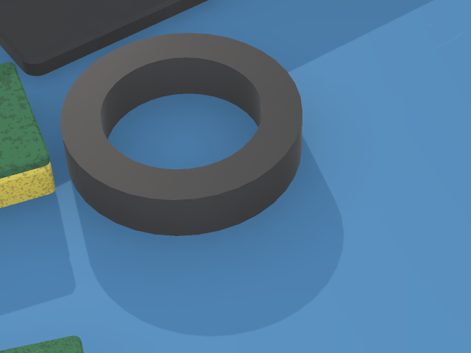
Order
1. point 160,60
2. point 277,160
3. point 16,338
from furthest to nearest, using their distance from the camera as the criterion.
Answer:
1. point 160,60
2. point 277,160
3. point 16,338

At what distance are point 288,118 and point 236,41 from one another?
2.40 inches

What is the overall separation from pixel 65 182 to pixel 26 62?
0.08 metres

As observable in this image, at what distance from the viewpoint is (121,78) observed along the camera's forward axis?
60.7 cm

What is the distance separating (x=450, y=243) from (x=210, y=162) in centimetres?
12.1

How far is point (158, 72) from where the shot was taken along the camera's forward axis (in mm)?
620

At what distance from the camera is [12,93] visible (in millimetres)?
599

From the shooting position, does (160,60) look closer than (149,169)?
No

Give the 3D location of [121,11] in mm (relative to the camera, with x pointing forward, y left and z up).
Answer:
(661, 60, 87)

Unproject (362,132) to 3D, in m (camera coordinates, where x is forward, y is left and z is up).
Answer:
(0.611, -0.062, 0.022)

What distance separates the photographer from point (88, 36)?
64.8 cm

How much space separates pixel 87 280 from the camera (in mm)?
552

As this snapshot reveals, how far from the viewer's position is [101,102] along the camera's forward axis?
596mm

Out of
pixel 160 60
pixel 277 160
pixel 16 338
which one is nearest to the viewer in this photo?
pixel 16 338

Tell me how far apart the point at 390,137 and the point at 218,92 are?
8.9cm

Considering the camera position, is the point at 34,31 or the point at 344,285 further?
the point at 34,31

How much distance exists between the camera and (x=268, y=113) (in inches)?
23.11

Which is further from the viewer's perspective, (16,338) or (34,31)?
(34,31)

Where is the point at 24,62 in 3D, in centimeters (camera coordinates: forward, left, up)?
(63.9, 10.7, 5.8)

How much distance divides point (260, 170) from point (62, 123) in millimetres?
98

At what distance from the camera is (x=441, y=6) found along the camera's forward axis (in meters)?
0.68

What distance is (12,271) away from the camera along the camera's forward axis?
0.56 metres

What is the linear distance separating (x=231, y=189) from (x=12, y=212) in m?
0.10
